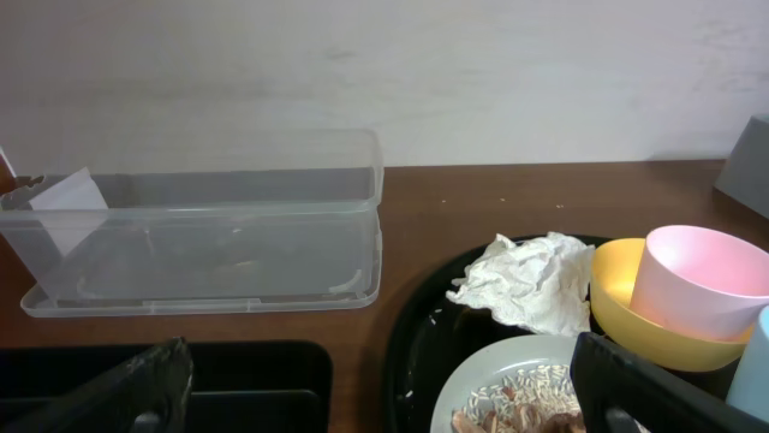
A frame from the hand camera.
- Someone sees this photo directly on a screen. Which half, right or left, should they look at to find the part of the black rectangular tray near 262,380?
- left
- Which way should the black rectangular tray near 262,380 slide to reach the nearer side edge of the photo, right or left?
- left
